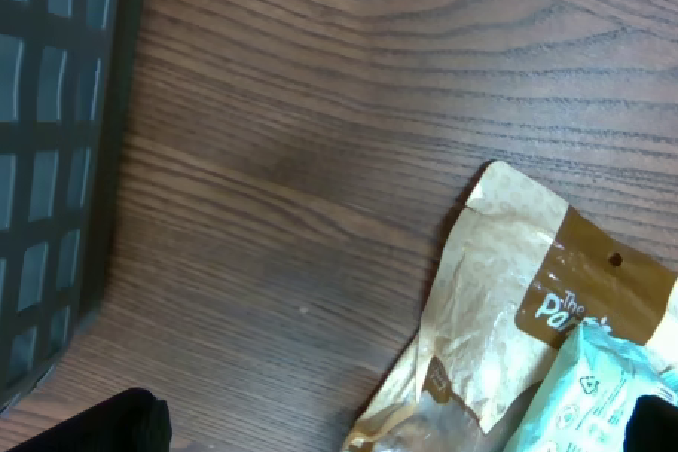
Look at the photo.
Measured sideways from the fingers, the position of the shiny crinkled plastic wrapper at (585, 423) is 87 millimeters to the right.
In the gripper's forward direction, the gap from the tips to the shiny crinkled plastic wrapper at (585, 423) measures 86 millimeters.
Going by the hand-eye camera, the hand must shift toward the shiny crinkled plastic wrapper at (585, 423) down.
